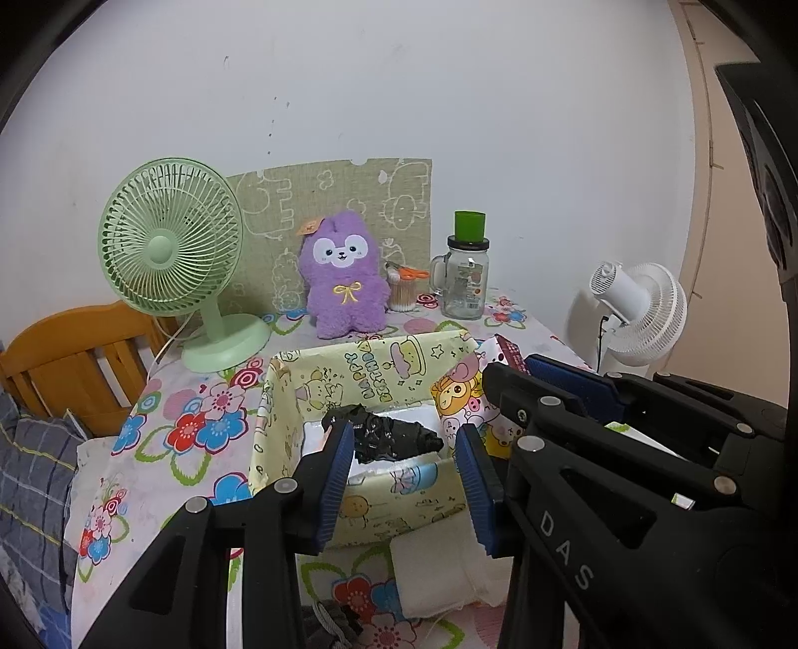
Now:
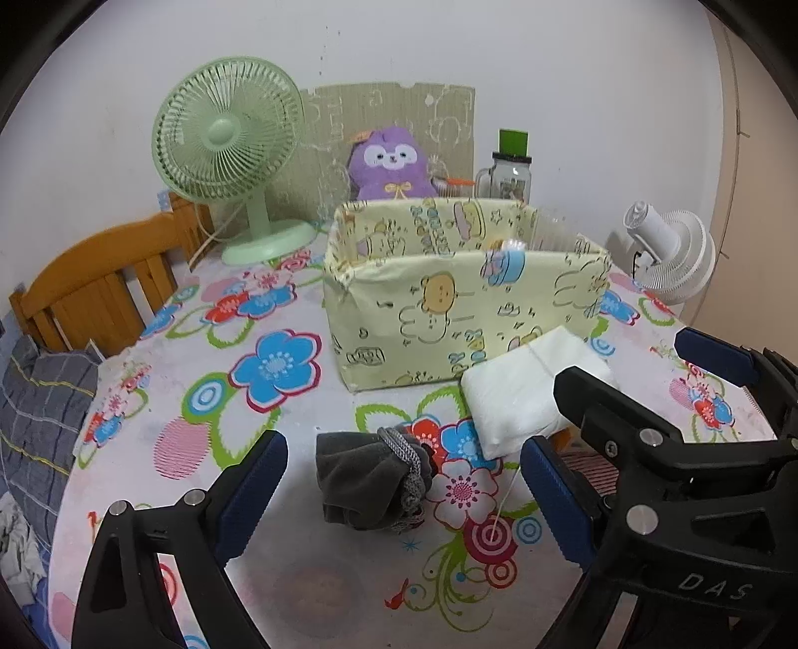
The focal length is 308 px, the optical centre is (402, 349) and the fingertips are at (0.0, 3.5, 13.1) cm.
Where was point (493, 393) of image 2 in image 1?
[414, 566]
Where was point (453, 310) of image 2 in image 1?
[370, 513]
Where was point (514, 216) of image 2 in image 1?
[457, 348]
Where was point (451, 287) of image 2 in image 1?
[364, 502]
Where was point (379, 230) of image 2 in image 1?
[315, 378]
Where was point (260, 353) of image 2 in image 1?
[217, 498]
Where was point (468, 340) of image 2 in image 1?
[390, 525]
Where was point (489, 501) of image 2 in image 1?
[408, 647]
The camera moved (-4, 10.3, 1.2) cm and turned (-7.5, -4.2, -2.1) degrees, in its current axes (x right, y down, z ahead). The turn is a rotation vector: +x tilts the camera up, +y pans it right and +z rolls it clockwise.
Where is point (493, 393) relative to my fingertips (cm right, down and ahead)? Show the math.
Same point in image 1: (414, 566)
Lens distortion: too large to triangulate
Depth ≈ 17.9 cm
Right of the camera ≈ 5.5 cm
Down from the camera ≈ 2.7 cm
Offset = (right, down, depth) - fingertips = (5.5, 2.7, 17.9) - (0.0, 3.5, 13.1) = (5.5, -0.8, 4.8) cm
Is that point where the fingertips would close? no
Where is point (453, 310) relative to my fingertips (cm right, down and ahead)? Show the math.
Same point in image 1: (370, 513)
Lens distortion: too large to triangulate
Depth ≈ 17.6 cm
Right of the camera = (x - centre x) × depth / focal length = (453 - 402) × 17.6 / 308 = 2.9 cm
Down from the camera = (y - centre y) × depth / focal length = (310 - 349) × 17.6 / 308 = -2.2 cm
Offset = (right, down, depth) - fingertips = (2.9, -2.2, 17.6) - (0.0, 3.5, 13.1) = (2.9, -5.7, 4.5) cm
Is that point where the fingertips would close? no
